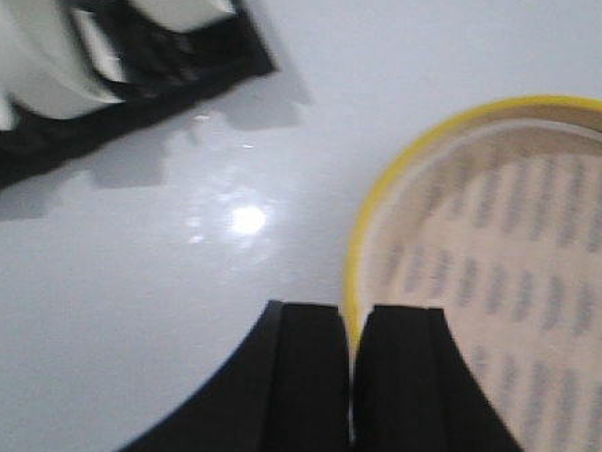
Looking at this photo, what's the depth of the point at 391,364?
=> 0.098 m.
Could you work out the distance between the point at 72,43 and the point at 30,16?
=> 0.038 m.
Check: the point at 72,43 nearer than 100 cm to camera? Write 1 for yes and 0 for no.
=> 1
